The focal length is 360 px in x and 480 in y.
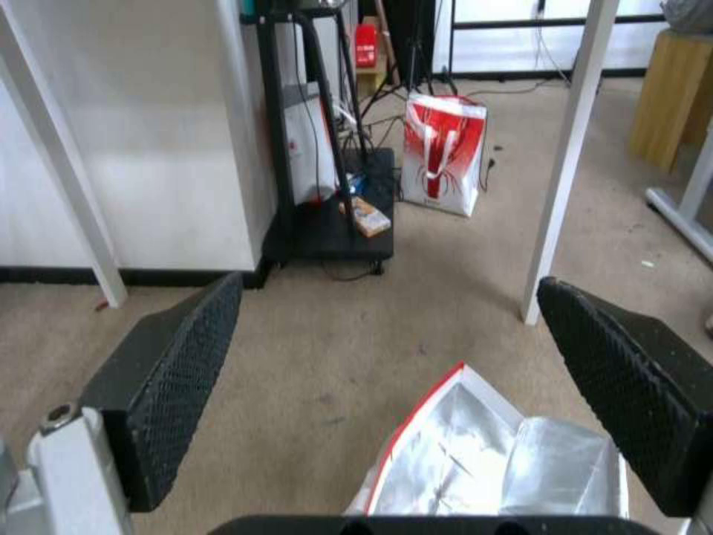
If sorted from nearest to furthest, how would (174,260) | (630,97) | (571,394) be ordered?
(571,394) < (174,260) < (630,97)

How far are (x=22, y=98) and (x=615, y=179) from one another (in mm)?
1987

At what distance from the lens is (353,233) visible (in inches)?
44.68

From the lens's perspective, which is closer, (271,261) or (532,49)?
(271,261)

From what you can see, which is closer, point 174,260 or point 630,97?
point 174,260

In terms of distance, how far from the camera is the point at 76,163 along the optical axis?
0.929 m

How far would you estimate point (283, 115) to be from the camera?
3.304 ft

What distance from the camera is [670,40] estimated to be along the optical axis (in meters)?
1.528

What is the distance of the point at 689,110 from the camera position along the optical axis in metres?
1.480

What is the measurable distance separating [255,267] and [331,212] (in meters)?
0.304

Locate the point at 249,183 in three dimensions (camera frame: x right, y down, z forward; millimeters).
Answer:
(-310, -179, 1021)

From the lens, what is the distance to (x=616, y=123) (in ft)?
6.540

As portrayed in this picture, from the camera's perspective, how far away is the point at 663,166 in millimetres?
1605

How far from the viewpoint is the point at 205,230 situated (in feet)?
3.363

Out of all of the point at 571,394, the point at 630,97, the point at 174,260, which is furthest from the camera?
the point at 630,97

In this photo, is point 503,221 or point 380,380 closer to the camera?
point 380,380

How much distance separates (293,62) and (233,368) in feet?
2.677

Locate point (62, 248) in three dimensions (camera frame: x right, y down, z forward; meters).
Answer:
(-0.907, -0.045, 1.088)

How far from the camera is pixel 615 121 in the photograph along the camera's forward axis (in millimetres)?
2030

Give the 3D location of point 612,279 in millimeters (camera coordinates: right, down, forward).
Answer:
(762, 24, 1079)

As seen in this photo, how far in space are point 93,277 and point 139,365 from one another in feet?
4.296

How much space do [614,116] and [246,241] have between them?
2.184 m

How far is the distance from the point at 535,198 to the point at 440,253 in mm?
526
